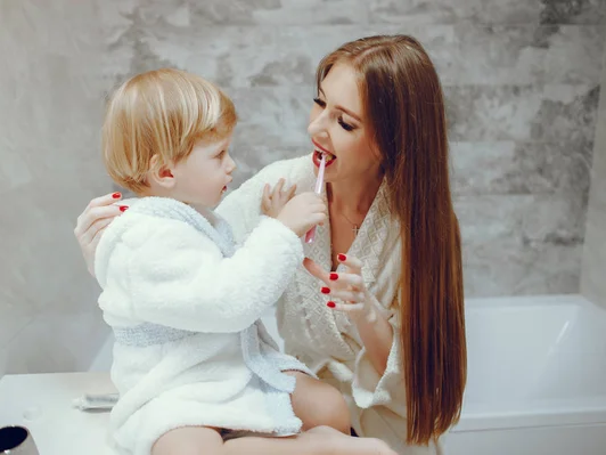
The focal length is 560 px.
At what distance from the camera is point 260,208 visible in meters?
1.14

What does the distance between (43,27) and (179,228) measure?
760 mm

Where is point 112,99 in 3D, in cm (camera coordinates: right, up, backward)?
(-28, 19, -82)

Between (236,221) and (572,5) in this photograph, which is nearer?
(236,221)

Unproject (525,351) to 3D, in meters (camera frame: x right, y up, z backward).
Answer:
(0.81, -0.45, -2.04)

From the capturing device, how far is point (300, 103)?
1.90 meters

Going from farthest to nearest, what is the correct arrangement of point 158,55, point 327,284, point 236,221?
point 158,55 > point 236,221 > point 327,284

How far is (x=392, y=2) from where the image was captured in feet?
6.08

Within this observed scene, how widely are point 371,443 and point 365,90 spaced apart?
0.58 m

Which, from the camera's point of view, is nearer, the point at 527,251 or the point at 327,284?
the point at 327,284

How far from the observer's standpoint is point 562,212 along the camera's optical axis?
6.88ft

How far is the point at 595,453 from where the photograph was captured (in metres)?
1.41

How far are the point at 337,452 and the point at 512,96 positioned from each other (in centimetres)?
158

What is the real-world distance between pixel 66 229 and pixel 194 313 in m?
0.80

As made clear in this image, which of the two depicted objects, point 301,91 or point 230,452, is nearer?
point 230,452

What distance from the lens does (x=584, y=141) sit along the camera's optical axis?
6.70 ft

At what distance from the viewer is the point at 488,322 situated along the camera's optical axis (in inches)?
81.4

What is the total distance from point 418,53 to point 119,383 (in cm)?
75

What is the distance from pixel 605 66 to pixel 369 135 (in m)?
1.40

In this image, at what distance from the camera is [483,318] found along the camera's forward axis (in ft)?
6.79

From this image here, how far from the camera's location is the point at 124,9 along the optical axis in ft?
5.92

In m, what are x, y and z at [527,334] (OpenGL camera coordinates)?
(0.82, -0.39, -2.06)

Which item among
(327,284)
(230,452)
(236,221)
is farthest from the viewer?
(236,221)
